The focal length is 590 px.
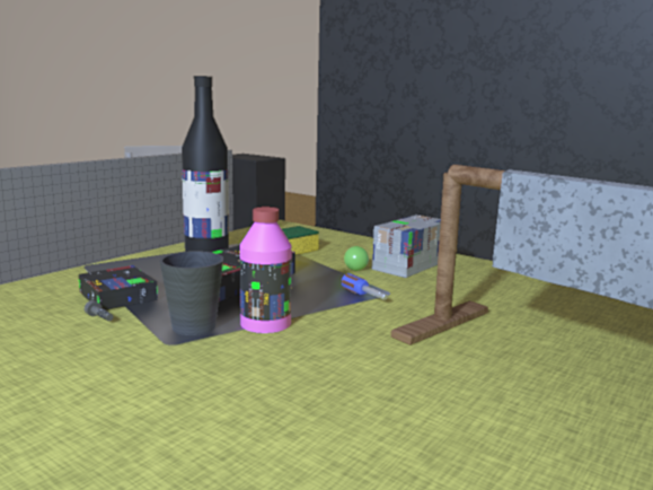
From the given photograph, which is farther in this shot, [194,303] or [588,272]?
[194,303]

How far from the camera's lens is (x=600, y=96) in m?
1.02

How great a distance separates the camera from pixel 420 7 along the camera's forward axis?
1.19 meters

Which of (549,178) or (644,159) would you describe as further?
(644,159)

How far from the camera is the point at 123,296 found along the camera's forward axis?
0.78m

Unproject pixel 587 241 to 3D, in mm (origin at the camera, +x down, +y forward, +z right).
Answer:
(-4, 582, 254)

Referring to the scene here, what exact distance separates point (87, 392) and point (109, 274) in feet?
0.93

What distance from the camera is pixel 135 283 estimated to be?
78.5 cm

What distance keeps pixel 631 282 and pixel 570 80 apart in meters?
0.61

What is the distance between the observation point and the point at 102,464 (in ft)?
1.50

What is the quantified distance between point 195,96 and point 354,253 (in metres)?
0.36

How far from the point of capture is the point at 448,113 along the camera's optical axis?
1.20m

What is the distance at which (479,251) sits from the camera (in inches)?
47.66

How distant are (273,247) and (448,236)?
8.19 inches

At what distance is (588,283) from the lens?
58.7cm

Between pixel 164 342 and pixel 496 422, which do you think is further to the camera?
pixel 164 342

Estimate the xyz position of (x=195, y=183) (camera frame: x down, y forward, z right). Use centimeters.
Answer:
(-10.0, 96.4, -21.3)

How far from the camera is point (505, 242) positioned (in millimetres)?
647

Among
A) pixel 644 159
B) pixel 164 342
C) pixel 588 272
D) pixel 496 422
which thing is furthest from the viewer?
pixel 644 159

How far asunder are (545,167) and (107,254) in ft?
2.82

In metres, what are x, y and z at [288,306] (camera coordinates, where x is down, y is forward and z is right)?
(0.074, 0.719, -0.046)

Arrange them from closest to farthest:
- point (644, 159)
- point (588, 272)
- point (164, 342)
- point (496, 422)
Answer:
point (496, 422) → point (588, 272) → point (164, 342) → point (644, 159)

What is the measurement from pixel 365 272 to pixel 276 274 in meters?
0.29
